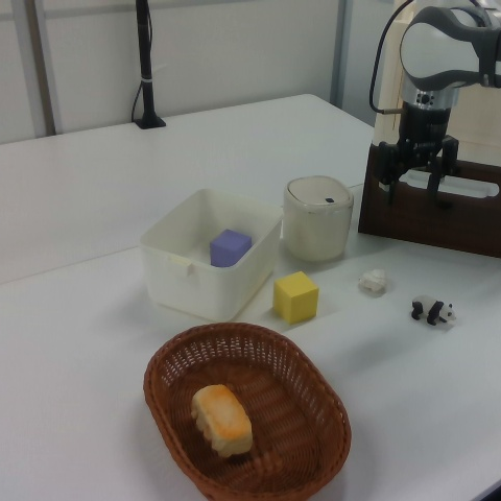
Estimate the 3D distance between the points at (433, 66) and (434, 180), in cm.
30.1
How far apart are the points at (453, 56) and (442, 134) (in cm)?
21.9
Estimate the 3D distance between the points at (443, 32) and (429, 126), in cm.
20.7
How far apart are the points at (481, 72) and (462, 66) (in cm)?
2.7
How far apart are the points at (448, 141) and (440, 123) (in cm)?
7.4
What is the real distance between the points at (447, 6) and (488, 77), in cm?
18.7
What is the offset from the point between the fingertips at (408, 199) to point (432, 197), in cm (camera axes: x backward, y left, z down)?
-1.2, -4.2, -0.4
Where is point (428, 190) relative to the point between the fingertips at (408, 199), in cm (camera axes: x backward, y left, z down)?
-1.9, -3.6, -1.7
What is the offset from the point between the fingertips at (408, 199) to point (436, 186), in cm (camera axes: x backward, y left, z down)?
0.1, -4.7, -2.3
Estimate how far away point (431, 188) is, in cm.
107.3
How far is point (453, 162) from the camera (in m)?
1.049
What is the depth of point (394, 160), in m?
1.020
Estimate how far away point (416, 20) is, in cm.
79.9
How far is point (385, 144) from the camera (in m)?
0.983
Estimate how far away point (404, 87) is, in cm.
95.7
